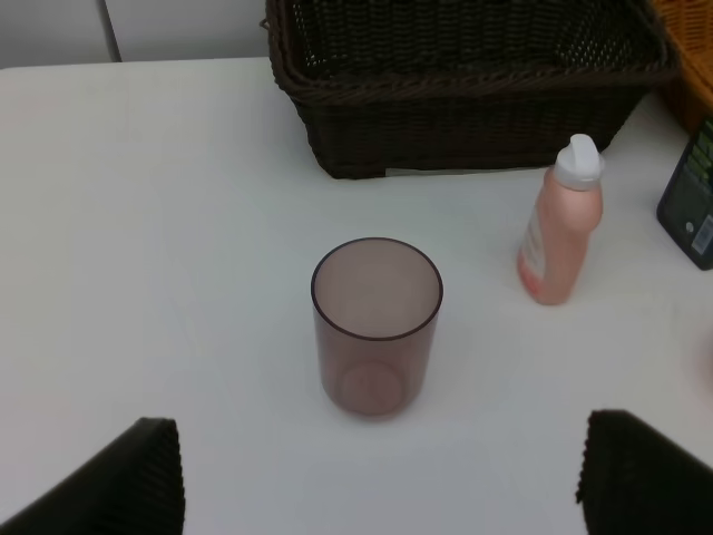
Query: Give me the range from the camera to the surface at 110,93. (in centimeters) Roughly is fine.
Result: 62 centimeters
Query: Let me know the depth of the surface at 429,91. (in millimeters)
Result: 466 millimeters
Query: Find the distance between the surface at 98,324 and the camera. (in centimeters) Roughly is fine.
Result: 45 centimeters
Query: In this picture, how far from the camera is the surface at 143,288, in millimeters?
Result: 474 millimeters
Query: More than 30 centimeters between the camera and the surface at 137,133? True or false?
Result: True
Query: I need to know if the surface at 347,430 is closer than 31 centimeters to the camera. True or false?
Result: False
